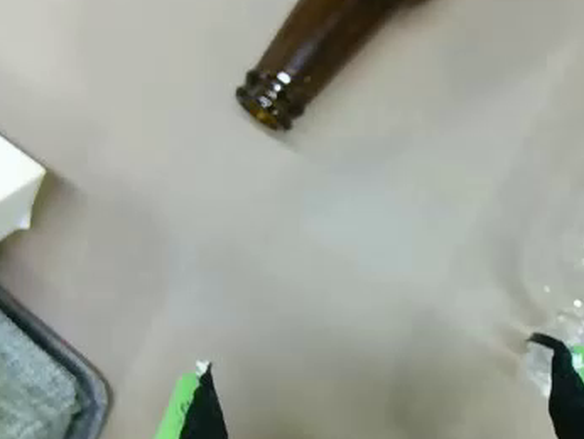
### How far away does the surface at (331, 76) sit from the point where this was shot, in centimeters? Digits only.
25

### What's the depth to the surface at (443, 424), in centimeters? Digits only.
23

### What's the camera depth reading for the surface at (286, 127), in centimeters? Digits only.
25

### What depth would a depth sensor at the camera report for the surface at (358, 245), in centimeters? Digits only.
25

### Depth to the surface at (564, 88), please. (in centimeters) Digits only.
25

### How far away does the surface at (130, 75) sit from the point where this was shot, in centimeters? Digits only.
28

